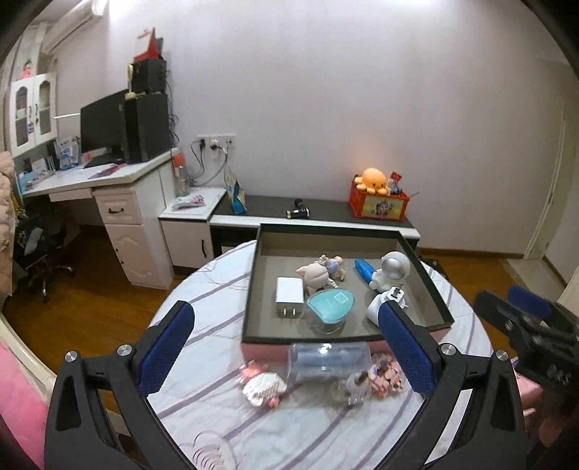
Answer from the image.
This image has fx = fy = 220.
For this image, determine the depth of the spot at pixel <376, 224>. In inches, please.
Approx. 46.2 inches.
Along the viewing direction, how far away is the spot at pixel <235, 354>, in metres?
Approx. 0.245 metres.
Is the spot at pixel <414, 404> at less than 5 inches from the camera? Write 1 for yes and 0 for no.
0
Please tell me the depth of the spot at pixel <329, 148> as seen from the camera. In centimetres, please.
Approx. 122.4 centimetres.
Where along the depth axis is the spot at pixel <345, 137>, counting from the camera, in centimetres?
Approx. 117.8 centimetres.
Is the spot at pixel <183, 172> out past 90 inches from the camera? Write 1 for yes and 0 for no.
0
